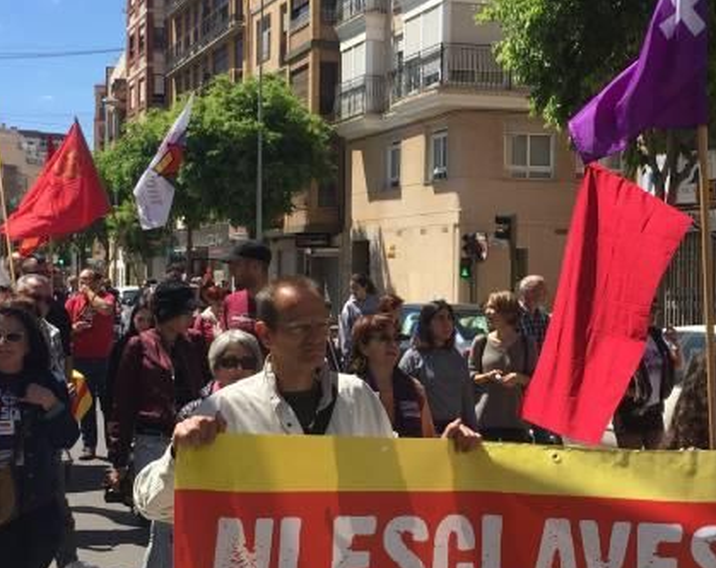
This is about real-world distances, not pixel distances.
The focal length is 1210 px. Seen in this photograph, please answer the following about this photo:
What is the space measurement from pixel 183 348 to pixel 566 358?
12.9 feet

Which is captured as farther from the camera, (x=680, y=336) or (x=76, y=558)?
(x=680, y=336)

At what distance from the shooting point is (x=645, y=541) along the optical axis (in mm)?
3241

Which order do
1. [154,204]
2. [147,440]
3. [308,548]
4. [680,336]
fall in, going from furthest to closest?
[154,204]
[680,336]
[147,440]
[308,548]

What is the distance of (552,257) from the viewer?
1282 inches

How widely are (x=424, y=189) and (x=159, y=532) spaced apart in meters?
29.1

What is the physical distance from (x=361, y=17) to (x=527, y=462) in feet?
117

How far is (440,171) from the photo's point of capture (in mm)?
33497

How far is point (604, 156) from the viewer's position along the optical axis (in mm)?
4241

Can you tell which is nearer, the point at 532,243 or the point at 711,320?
the point at 711,320

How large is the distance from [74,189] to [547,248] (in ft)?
77.8

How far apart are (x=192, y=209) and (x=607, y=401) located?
38.6 metres

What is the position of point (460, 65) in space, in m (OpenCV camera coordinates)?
(2.77, -5.82, 32.69)

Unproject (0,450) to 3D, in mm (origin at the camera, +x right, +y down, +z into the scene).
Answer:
(-1503, 709, 5240)

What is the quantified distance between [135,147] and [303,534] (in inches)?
1778

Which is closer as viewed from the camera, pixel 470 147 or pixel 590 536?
pixel 590 536

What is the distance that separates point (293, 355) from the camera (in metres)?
3.70

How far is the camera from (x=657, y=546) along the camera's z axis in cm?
323

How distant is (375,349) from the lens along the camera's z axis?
255 inches

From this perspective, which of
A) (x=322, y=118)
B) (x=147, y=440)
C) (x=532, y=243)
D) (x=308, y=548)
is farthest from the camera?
(x=322, y=118)

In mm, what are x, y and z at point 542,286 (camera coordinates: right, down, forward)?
(1402, 18, 9114)

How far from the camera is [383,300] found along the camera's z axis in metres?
8.96

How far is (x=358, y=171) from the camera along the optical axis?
40.1 m
